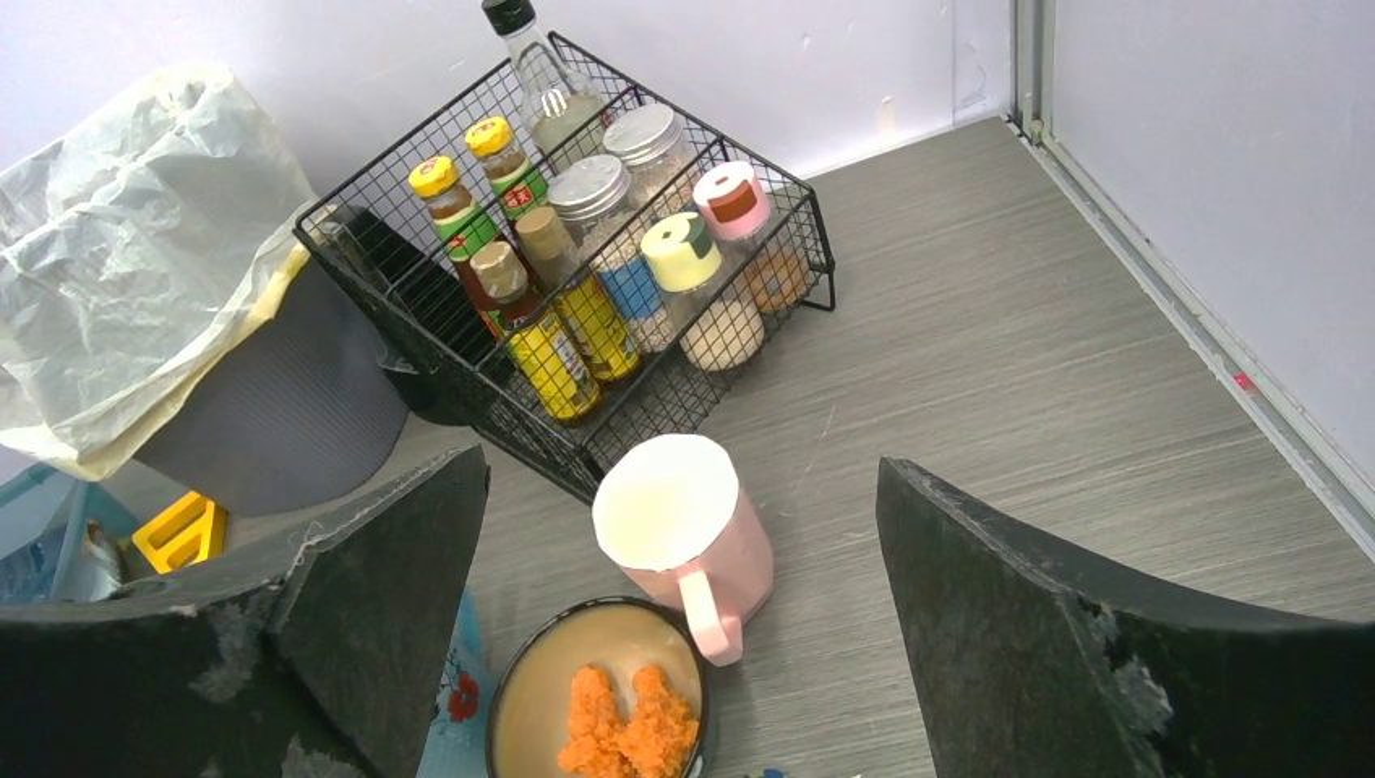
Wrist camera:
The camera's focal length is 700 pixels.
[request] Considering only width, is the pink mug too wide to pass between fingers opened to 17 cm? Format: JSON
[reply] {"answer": false}
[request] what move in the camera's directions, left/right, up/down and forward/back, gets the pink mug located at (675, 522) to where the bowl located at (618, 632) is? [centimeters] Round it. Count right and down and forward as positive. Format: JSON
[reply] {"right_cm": -3, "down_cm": 7, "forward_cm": 5}
